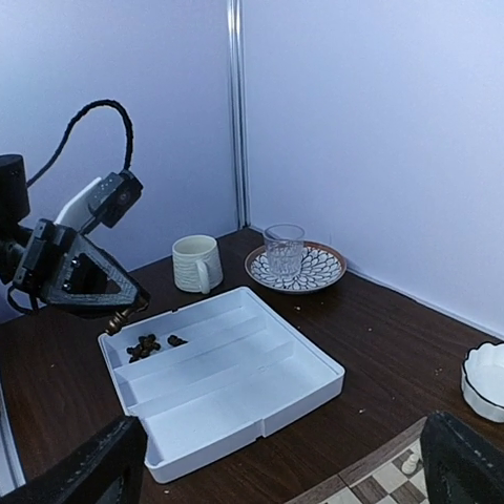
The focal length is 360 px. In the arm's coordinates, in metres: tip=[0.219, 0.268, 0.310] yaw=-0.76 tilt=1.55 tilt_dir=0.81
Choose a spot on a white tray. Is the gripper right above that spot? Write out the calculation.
White tray: at (248, 375)
Spot straight below the gripper: below the image
Gap right in the image ≈ -0.055 m
Gap up in the image ≈ 0.312 m
Image right, in the arm's axes = (cos(yaw), sin(yaw)) = (cos(-0.76), sin(-0.76)) = (0.725, -0.689)
Image up, in the arm's axes = (-sin(yaw), cos(yaw)) = (0.689, 0.725)
Move = gap right · image right + gap up · image up = -0.055 · (0.725, -0.689) + 0.312 · (0.689, 0.725) = (0.175, 0.264) m
Goal = tip + move = (0.219, 0.268) + (0.175, 0.264) = (0.394, 0.532) m
Length of the move = √(0.175² + 0.264²) = 0.317 m
Lined up (within 0.02 m)? 0.317 ≥ 0.02, so no
